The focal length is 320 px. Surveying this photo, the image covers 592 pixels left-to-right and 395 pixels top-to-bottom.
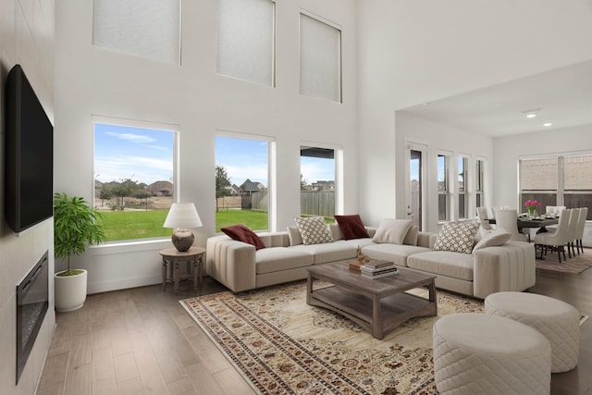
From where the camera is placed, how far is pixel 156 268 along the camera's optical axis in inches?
170

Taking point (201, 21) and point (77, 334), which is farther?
point (201, 21)

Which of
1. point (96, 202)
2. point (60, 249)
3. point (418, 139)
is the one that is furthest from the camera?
point (418, 139)

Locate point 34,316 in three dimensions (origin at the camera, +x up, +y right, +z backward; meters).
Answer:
(-0.74, -1.63, -2.00)

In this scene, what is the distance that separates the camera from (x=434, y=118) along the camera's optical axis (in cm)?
660

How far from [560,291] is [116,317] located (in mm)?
5060

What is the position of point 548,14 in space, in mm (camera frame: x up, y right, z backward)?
(2287, 3159, -4000)

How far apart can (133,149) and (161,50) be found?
1439 mm

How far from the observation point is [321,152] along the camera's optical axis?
6254 millimetres

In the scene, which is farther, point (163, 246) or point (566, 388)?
point (163, 246)

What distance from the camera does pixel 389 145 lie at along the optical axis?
19.6 feet

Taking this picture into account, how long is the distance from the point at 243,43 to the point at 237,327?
4.39 meters

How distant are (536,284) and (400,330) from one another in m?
2.67

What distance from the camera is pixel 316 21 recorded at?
20.3 ft

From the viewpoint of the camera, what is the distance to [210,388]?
202 cm

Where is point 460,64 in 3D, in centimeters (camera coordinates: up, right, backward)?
(204, 251, -490)

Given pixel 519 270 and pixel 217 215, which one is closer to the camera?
pixel 519 270

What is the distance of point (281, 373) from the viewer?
2.17 metres

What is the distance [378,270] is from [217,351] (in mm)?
1618

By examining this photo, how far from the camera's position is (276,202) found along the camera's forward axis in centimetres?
548

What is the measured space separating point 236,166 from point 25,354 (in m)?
3.78

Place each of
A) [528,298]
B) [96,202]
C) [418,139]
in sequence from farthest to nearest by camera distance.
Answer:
[418,139], [96,202], [528,298]

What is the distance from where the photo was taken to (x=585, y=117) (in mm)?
6512
